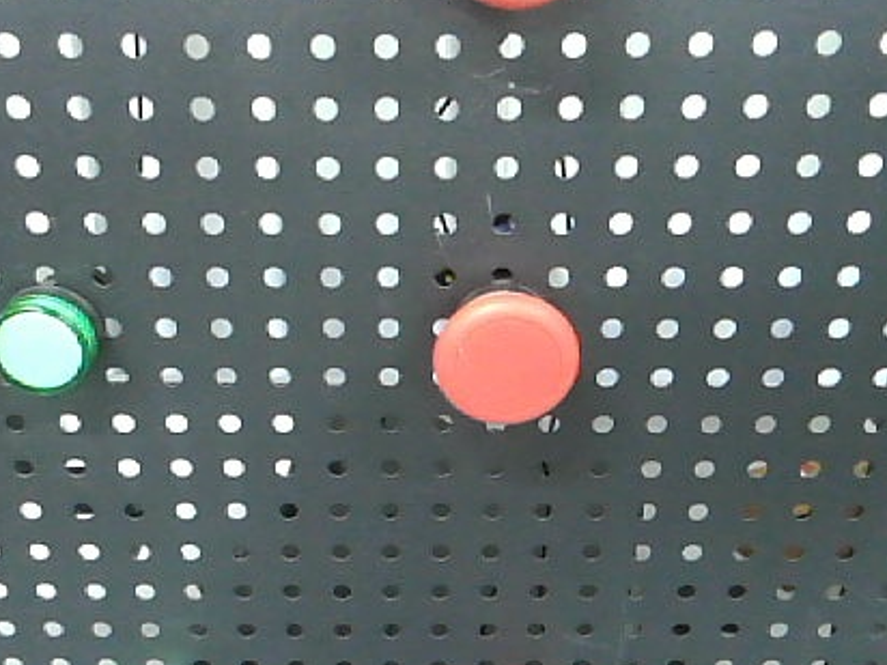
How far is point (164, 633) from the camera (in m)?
0.351
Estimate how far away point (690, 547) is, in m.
0.335
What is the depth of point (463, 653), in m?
0.352
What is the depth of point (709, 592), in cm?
34.3
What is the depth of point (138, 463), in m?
0.319
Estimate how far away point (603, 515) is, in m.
0.327
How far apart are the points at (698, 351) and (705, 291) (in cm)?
1.9
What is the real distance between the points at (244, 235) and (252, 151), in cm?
2.4
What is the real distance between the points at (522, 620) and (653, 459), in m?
0.073
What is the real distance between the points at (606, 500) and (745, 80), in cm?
12.9
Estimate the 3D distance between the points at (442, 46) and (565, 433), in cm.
11.9
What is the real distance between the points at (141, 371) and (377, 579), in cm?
10.1
